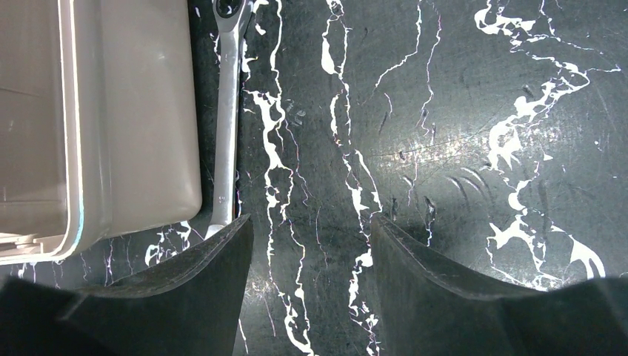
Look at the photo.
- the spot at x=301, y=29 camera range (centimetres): 23.4
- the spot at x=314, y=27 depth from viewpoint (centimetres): 23.0
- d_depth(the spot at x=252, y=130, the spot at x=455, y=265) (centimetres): 16.1
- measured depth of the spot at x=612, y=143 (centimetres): 16.2
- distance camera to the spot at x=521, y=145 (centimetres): 17.8
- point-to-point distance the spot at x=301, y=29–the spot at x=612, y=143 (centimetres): 19.9
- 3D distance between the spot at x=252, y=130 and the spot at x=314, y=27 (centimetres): 8.8
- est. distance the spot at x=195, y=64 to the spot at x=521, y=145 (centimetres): 25.1
